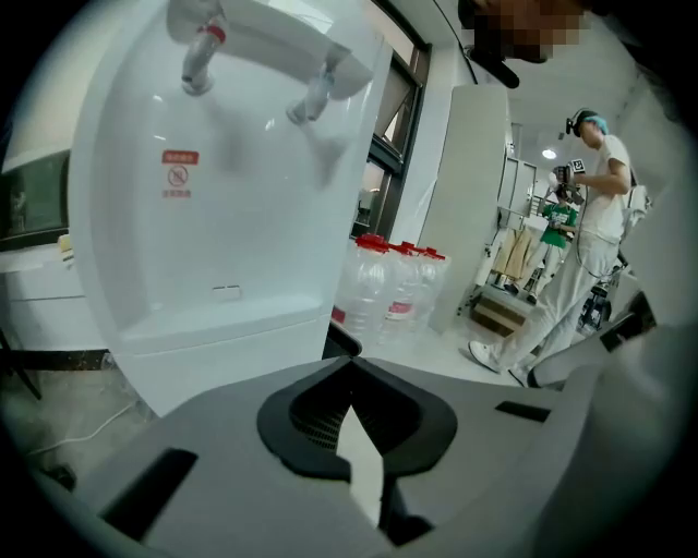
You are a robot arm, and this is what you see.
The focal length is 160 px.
Operator: How much distance separates the camera from the spot at pixel (382,173)?
A. 1238 mm B. 703 mm C. 2177 mm
Robot: A
Operator: Of the two, the spot at pixel (358,252) and the spot at pixel (435,391), which is closest to the camera?
A. the spot at pixel (358,252) B. the spot at pixel (435,391)
Robot: B
Operator: What depth would a depth sensor at the camera report for the spot at pixel (277,133)?
A. 135 mm B. 75 mm
Robot: A
Operator: What's the distance from my viewpoint to the spot at pixel (350,144)?
A. 169 mm B. 267 mm C. 108 mm
Robot: A
Operator: If I'm looking through this camera, how far away is the spot at pixel (296,205)?
A. 292 mm B. 463 mm C. 116 mm D. 184 mm
Robot: D
Operator: What's the depth of the spot at pixel (412,202) in this frame?
A. 1140 mm B. 1871 mm C. 424 mm D. 695 mm
Robot: A
